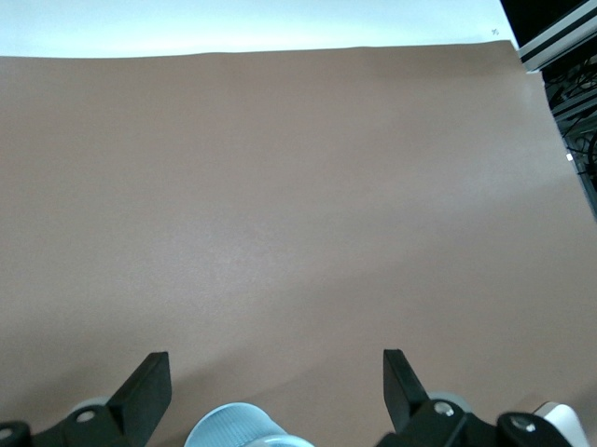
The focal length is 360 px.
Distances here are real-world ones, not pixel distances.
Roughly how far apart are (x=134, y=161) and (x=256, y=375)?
0.22 metres

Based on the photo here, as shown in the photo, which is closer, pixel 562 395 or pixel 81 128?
pixel 81 128

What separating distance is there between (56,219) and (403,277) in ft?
1.11

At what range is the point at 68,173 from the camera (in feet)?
0.97

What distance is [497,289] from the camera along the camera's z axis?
18.14 inches

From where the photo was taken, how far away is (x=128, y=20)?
1.133ft

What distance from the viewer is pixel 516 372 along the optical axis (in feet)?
1.45

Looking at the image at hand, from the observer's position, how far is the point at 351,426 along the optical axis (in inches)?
13.55

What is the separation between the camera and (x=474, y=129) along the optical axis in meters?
0.51

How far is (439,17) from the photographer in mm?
538

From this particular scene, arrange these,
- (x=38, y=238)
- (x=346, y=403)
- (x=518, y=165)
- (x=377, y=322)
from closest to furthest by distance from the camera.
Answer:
1. (x=38, y=238)
2. (x=346, y=403)
3. (x=377, y=322)
4. (x=518, y=165)

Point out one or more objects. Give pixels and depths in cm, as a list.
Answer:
- blue cup [238, 426]: 25.6 cm

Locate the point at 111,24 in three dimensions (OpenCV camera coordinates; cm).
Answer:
(-17.9, -19.0, 33.8)

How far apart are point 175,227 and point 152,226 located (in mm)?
19

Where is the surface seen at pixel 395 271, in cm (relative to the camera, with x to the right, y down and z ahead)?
(10.5, 5.2, 40.4)

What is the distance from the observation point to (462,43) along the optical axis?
0.55 meters

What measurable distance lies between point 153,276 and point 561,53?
2.240 feet

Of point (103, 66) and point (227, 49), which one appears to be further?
point (227, 49)
